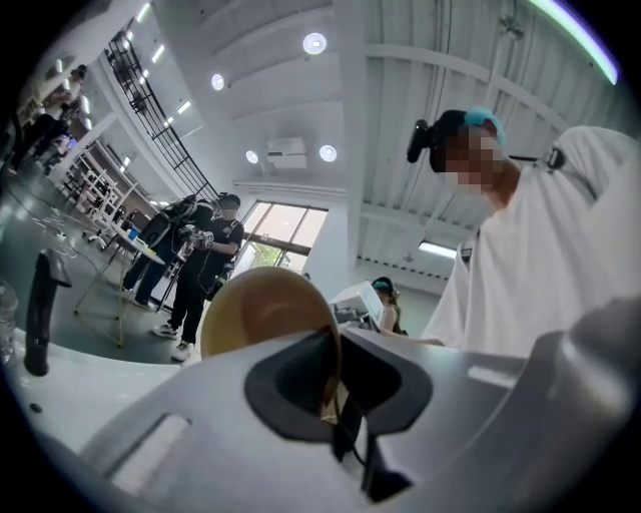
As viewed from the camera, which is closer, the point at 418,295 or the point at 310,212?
the point at 418,295

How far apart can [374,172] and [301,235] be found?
3517mm

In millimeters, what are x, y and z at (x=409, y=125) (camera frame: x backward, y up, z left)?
(-1240, 1402, -886)

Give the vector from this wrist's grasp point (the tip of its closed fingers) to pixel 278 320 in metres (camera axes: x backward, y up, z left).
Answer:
(-0.010, -0.004, 0.050)

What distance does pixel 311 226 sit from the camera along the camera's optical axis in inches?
203.88

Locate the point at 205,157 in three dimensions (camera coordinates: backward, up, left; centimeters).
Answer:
(-434.8, 374.3, 479.3)

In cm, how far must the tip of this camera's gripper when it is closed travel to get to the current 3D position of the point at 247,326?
8.2

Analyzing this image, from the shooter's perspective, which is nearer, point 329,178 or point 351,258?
point 351,258

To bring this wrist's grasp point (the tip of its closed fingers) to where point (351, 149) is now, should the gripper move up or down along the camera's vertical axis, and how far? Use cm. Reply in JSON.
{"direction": "up", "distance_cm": 122.2}

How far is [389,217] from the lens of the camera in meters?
2.244

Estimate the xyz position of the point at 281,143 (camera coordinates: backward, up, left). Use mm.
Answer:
(-4345, 3722, 1573)

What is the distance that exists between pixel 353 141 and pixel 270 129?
4764mm

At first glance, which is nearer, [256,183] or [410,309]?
[410,309]

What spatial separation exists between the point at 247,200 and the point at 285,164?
2.368 meters

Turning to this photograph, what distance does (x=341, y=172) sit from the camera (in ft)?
15.938

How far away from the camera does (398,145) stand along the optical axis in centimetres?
148.6

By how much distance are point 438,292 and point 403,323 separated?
1.223 m

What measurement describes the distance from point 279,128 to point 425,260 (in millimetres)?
5934

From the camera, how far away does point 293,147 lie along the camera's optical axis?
14.354 ft

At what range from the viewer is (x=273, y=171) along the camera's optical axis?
226.64 inches

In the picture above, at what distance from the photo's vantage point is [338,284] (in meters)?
3.705

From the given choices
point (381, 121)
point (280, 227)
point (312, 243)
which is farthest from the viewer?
point (280, 227)

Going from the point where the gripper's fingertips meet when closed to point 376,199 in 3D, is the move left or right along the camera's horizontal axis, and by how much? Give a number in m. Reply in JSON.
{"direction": "right", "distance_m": 0.760}

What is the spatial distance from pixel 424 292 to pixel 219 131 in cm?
884.0

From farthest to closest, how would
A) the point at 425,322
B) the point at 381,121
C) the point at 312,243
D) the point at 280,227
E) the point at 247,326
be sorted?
1. the point at 280,227
2. the point at 312,243
3. the point at 425,322
4. the point at 381,121
5. the point at 247,326

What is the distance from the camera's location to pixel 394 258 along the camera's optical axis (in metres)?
3.453

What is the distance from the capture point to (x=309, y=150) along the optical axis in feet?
15.012
